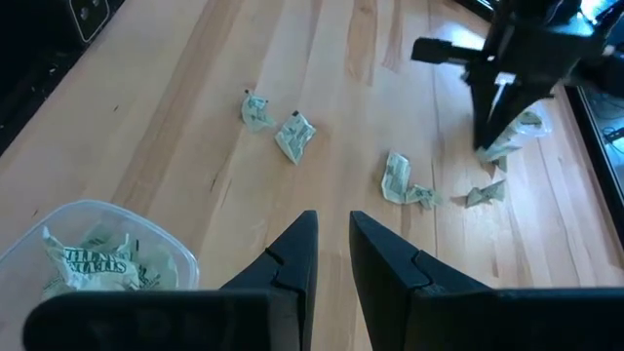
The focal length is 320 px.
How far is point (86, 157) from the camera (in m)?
0.228
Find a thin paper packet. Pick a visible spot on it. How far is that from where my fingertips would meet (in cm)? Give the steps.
Where the fingertips would meet: pixel (341, 227), depth: about 10.9 cm
Thin paper packet: pixel (295, 133), depth: about 30.9 cm
Ahead = object depth - fingertip depth = 30.9 - 10.9 = 20.0 cm
Right of the fingertips: about -2.5 cm
Down from the fingertips: about -5.8 cm
Total distance = sqrt(ahead^2 + right^2 + down^2) = sqrt(20.0^2 + (-2.5)^2 + (-5.8)^2) = 21.0 cm
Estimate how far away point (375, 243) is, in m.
0.082
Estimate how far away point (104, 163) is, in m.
0.232
